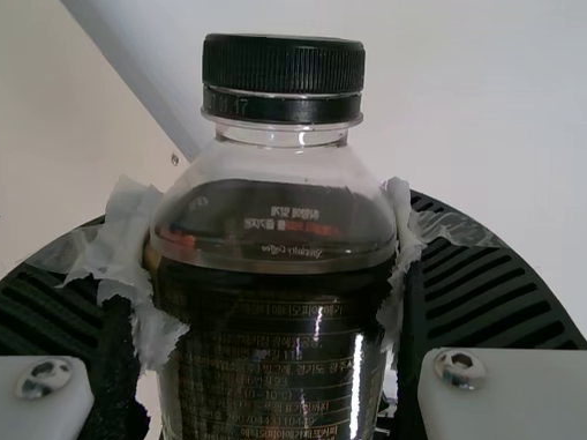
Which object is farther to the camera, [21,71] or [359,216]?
[21,71]

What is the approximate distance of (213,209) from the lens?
9.6 centimetres

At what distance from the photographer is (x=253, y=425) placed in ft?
0.322

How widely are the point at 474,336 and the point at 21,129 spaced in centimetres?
42.0

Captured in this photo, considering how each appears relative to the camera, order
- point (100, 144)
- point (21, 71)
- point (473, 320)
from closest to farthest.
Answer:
1. point (473, 320)
2. point (21, 71)
3. point (100, 144)

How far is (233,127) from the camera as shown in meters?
0.099

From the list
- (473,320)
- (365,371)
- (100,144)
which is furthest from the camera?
(100,144)

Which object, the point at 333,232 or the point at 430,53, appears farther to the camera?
the point at 430,53

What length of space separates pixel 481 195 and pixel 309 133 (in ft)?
1.846

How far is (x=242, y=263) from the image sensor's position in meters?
0.091

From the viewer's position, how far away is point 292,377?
0.094 metres

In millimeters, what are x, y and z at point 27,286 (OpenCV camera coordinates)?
(-53, 13, 91)

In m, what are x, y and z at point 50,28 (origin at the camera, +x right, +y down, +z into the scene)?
(-0.223, -0.176, 0.405)

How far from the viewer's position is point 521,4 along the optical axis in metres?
0.364

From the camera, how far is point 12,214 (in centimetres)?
38.6

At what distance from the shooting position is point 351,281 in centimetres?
9.3

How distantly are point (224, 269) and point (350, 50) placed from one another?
5.3 centimetres

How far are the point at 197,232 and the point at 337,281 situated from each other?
1.20 inches

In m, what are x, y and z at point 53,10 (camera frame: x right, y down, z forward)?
(-0.222, -0.193, 0.408)

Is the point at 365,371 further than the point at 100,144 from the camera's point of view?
No

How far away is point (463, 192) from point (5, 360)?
0.603 metres

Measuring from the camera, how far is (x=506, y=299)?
0.085 meters
